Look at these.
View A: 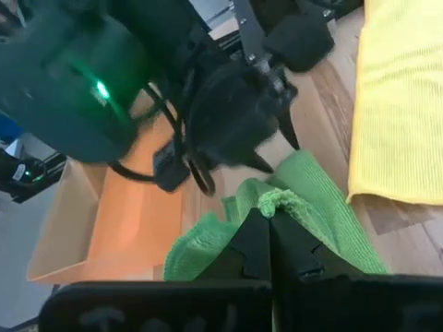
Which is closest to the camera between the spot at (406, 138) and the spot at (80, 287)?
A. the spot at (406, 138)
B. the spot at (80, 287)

B.

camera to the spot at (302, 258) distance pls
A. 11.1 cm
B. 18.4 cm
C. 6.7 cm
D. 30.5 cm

C.

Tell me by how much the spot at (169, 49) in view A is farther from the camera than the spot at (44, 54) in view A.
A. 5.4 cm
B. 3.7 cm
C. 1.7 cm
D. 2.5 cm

A.

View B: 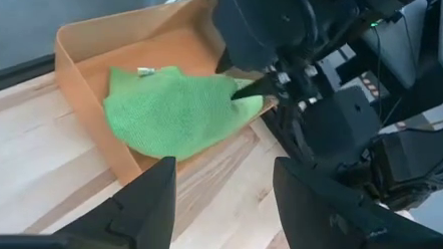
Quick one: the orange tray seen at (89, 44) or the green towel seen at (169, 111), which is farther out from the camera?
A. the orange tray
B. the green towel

A.

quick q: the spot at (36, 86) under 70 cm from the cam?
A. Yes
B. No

A.

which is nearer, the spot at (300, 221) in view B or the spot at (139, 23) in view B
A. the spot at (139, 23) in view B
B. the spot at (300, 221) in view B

B.

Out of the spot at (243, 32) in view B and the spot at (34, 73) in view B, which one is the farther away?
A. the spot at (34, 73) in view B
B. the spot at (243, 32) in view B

A.

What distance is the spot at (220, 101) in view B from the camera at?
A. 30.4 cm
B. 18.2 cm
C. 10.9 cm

A.

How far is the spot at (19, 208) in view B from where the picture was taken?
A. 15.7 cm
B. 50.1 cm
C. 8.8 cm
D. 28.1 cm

D.

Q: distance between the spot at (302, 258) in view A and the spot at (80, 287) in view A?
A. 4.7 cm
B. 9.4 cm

A.

